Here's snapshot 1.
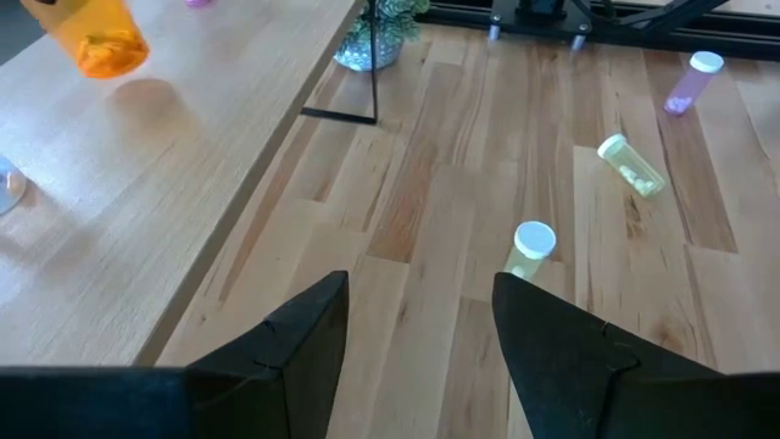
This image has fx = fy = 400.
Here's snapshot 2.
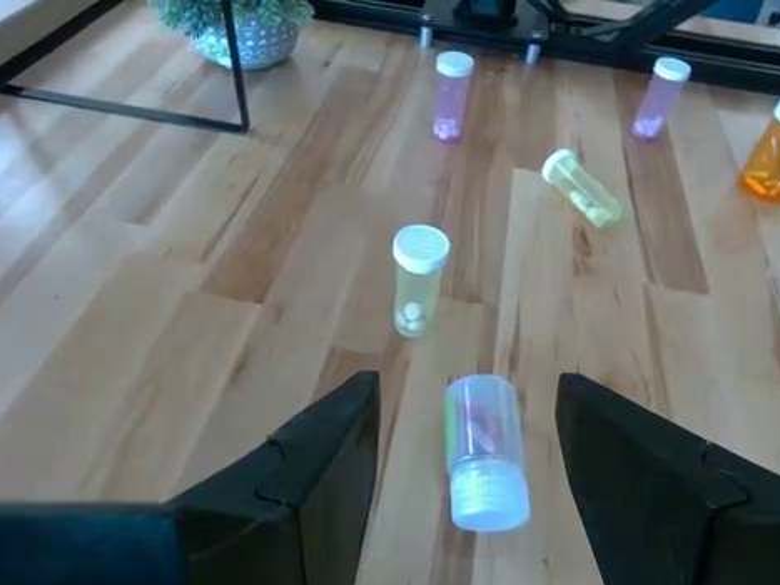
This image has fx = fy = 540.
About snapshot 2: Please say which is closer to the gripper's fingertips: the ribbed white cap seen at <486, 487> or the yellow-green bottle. ribbed white cap
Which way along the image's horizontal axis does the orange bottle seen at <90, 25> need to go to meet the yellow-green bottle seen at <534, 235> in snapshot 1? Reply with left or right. right
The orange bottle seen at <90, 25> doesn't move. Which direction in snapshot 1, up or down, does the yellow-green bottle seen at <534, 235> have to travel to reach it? up
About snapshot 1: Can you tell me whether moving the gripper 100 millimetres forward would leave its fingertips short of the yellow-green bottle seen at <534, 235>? Yes
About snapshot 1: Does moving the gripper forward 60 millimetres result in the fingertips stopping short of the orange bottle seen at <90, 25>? Yes
